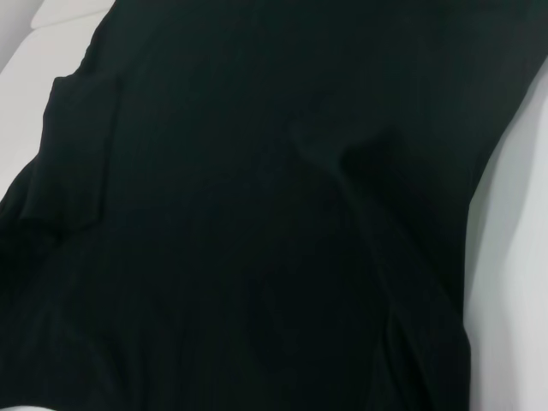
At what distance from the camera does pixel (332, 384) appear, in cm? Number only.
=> 23.8
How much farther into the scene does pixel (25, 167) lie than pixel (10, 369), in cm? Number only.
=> 11.4
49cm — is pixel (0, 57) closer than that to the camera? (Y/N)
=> N
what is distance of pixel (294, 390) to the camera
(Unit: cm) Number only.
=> 24.7
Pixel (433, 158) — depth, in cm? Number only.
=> 26.3
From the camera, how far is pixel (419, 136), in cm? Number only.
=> 27.4
